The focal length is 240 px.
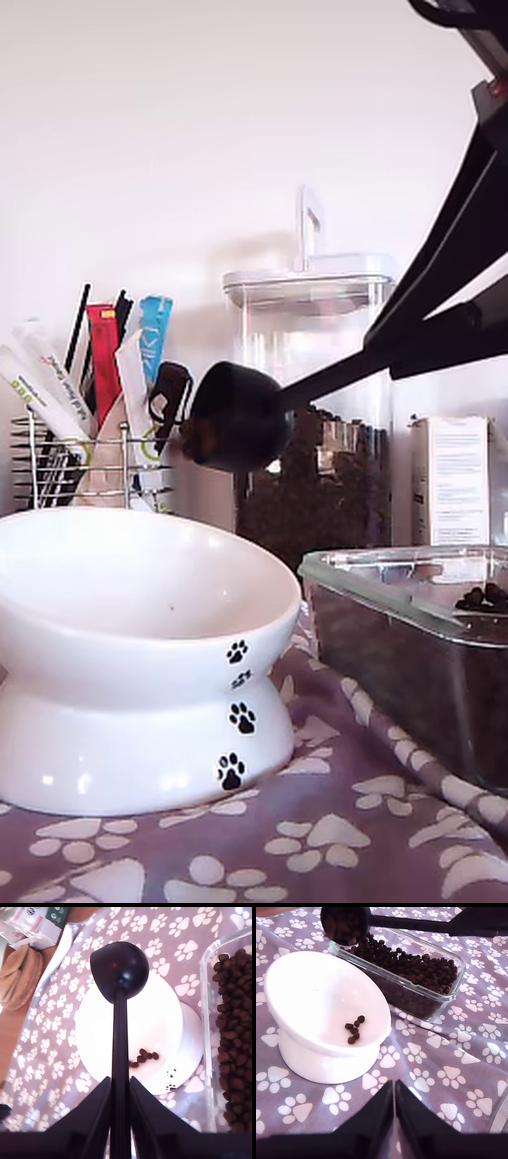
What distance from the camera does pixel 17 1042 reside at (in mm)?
566

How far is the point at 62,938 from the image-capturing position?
0.559 metres

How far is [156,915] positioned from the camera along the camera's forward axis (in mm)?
389

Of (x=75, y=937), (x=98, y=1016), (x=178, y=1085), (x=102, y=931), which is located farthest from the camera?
(x=75, y=937)

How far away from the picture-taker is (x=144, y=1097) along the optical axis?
0.103 m

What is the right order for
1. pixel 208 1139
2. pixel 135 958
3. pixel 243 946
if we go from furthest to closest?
pixel 243 946 > pixel 135 958 > pixel 208 1139

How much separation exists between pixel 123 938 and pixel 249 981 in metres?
0.265

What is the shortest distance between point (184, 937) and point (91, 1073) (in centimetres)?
22.5

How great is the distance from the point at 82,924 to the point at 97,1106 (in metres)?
0.536

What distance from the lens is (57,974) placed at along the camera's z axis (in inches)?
21.84

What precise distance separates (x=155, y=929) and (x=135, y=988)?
0.795 ft

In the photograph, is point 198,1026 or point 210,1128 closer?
point 210,1128

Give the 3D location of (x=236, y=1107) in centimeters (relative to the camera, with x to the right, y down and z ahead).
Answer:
(8.1, 5.5, 17.9)

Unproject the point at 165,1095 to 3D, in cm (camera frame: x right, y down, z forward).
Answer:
(4.5, 7.2, 27.5)

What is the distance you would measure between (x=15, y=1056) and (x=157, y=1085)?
0.410m

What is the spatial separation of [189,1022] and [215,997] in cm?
4.3

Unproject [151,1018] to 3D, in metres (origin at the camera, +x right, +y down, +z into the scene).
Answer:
(0.028, -0.016, 0.263)

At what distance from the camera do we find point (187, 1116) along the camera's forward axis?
25.0 cm

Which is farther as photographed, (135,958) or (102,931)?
(102,931)

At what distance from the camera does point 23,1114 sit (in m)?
0.453

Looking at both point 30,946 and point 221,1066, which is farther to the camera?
point 30,946

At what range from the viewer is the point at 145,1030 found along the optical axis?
10.50 inches

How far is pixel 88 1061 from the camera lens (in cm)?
27.8
